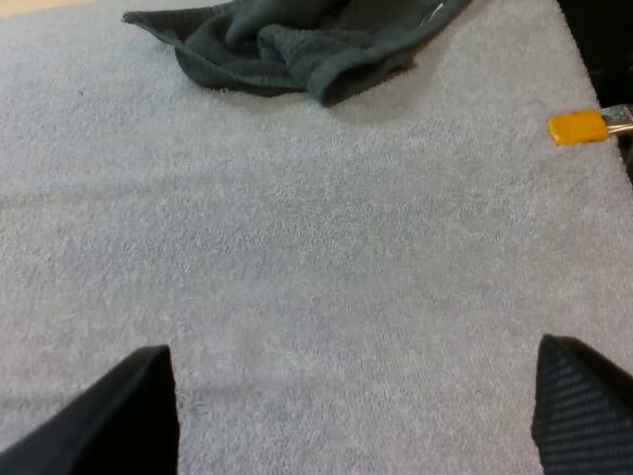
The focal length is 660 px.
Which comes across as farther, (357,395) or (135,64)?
(135,64)

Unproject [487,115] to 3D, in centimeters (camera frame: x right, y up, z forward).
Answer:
(12.1, 8.6, 46.8)

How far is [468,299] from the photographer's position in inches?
14.85

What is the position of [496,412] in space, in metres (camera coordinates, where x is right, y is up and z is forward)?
(0.090, -0.088, 0.334)

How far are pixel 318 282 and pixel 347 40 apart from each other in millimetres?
212

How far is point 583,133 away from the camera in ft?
1.46

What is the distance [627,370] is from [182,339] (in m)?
0.24

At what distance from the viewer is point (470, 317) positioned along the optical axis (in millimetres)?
369

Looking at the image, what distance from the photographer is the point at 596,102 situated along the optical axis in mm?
464

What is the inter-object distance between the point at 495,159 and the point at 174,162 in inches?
8.95

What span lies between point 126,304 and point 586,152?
31.0cm

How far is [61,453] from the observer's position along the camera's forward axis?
77mm

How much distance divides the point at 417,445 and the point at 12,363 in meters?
0.24

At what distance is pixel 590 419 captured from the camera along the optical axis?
0.313ft

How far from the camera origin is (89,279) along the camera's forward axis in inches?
17.01

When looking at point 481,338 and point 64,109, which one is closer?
point 481,338

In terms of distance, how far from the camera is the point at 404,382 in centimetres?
35.3

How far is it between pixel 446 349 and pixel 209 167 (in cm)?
21.9

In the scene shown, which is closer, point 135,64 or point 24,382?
point 24,382

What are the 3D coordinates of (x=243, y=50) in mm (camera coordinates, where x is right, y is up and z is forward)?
(-59, 151, 537)

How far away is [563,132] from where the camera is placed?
447mm
